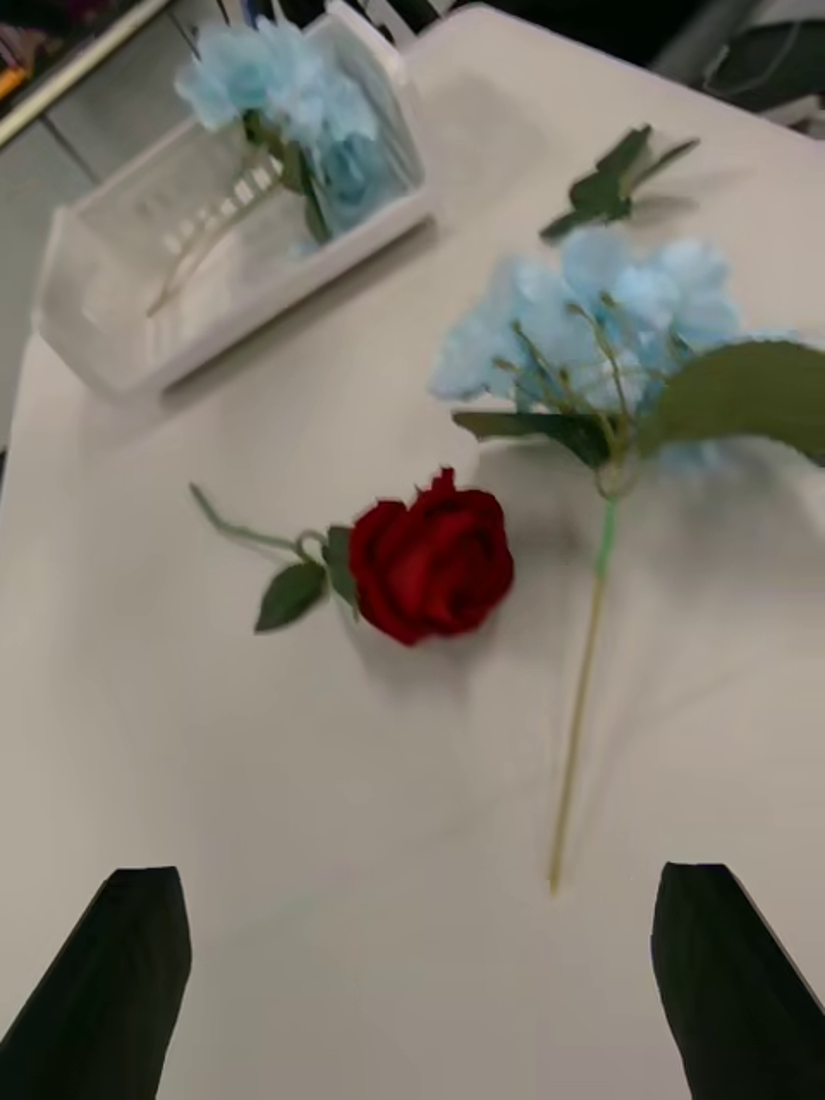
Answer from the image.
For the red flower seen at (432, 561), the width is 8 centimetres.
The vector from the blue flower seen at (583, 327) to the red flower seen at (432, 561) has a length of 12 centimetres.
In camera coordinates, the blue flower seen at (583, 327) has a depth of 30 centimetres.
